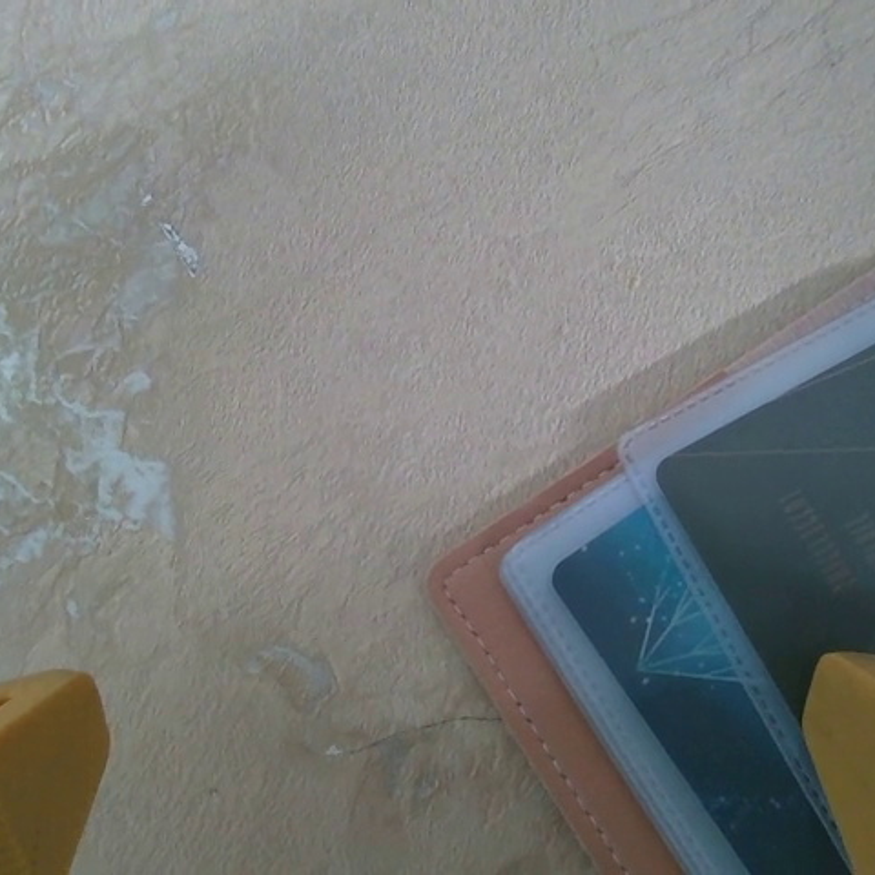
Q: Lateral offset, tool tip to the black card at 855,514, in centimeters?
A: Should be 5.7cm right.
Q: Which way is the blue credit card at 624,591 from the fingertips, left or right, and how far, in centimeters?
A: It's 2.5cm right.
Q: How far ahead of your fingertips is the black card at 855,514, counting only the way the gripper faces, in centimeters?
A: 1.4cm forward.
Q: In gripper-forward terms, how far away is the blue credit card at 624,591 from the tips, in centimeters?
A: The blue credit card at 624,591 is 1.2cm ahead.
